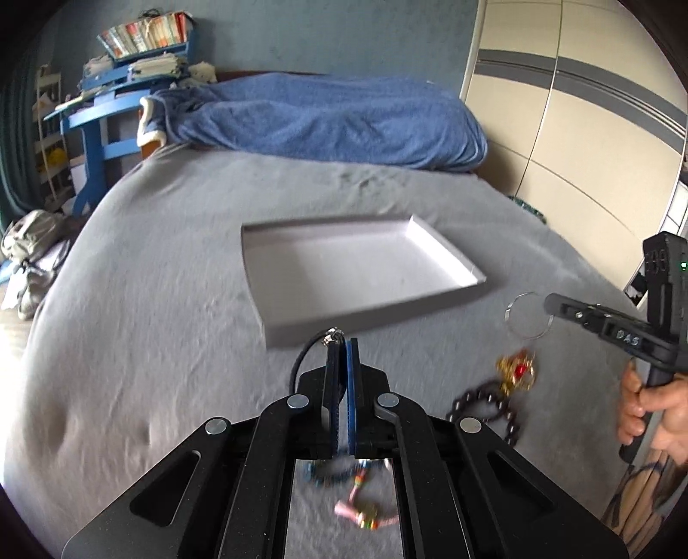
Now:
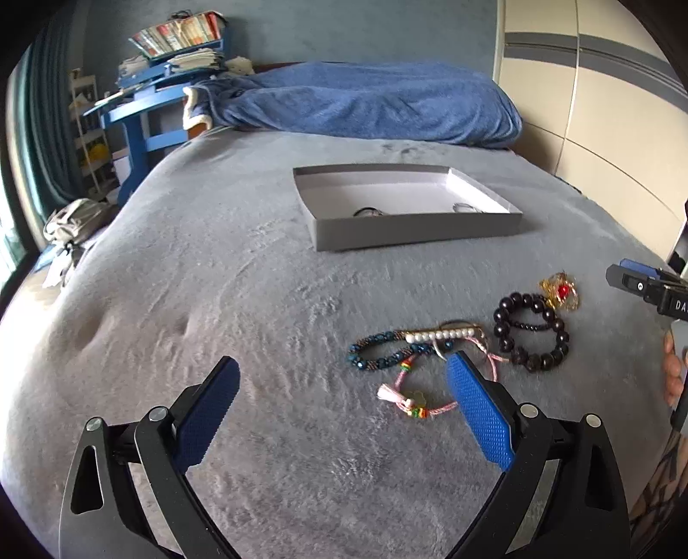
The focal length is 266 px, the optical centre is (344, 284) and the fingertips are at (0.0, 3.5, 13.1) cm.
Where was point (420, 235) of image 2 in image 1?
[375, 322]
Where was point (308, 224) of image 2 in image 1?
[257, 314]
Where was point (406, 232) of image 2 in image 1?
[360, 322]
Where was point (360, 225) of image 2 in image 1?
[310, 324]
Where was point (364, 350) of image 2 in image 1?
[320, 468]
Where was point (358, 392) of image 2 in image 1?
[317, 508]
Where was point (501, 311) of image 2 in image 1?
[453, 412]
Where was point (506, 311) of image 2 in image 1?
[458, 411]
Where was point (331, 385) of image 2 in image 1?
[293, 501]
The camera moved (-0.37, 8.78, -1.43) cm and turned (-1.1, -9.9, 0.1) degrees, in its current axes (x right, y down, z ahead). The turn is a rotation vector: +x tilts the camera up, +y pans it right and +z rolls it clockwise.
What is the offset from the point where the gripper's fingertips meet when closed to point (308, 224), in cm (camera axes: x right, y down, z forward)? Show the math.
Same point in image 1: (257, 314)
Lens distortion: small
With the camera's turn undone = (257, 314) rotated by (1.1, 9.9, -0.1) degrees = (306, 308)
Shift in y = 308 - 224 = 84 px
Pixels from centre = 308 - 284 = 24 px
Depth = (focal length * move down - pixels from centre * move ahead) / shift = (266 * 8.78 - 24 * (-1.43)) / 84 = (2335.48 - (-34.32)) / 84 = 2369.8 / 84 = 28.2 cm
Right of the camera: about -3.9 cm
Down from the camera: about -6.5 cm
Offset = (right, down, depth) - fingertips = (-3.9, -6.5, 28.2) - (0.0, 3.5, 13.1) = (-3.9, -10.0, 15.1) cm
If I closed now, would that point be between the fingertips? no
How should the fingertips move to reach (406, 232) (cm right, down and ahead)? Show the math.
Same point in image 1: (360, 322)
Lens distortion: small
With the camera's turn undone = (360, 322) rotated by (1.1, 9.9, -0.1) degrees = (407, 318)
Shift in y = 318 - 232 = 86 px
Pixels from centre = 318 - 284 = 34 px
Depth = (focal length * move down - pixels from centre * move ahead) / shift = (266 * 8.78 - 34 * (-1.43)) / 86 = (2335.48 - (-48.62)) / 86 = 2384.1 / 86 = 27.7 cm
Right of the camera: about 6.7 cm
Down from the camera: about -5.6 cm
Offset = (right, down, depth) - fingertips = (6.7, -5.6, 27.7) - (0.0, 3.5, 13.1) = (6.7, -9.1, 14.6) cm
If I closed now, would that point be between the fingertips? no
